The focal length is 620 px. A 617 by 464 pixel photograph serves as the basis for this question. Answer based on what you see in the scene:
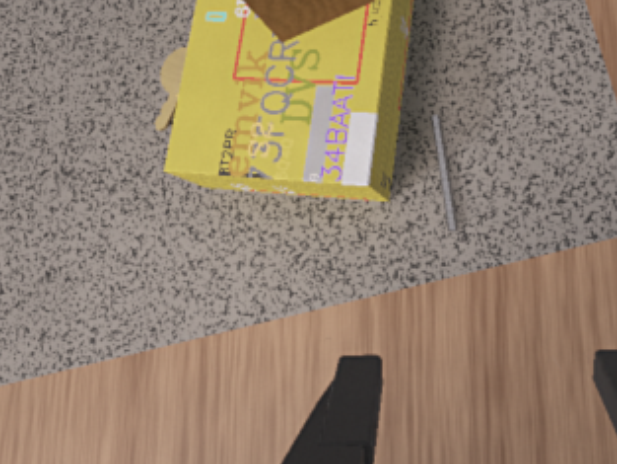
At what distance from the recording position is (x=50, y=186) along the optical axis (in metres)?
0.368

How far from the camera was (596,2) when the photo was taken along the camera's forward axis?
27.4 cm

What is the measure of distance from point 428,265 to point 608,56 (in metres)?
0.131

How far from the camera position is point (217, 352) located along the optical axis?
31.9 cm

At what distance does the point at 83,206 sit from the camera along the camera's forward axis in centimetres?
35.9

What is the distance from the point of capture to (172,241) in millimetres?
336

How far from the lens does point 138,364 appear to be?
33.3 centimetres

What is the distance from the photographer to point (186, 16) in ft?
1.164

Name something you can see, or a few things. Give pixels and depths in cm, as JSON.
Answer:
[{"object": "key", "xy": [170, 85], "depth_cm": 34.7}, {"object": "box", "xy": [322, 76], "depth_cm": 27.7}]

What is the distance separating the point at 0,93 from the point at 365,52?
230 mm

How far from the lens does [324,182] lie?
0.271 m

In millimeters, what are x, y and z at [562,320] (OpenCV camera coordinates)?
(112, 40, 261)

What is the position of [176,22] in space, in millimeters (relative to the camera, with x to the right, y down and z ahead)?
(-71, -116, 356)
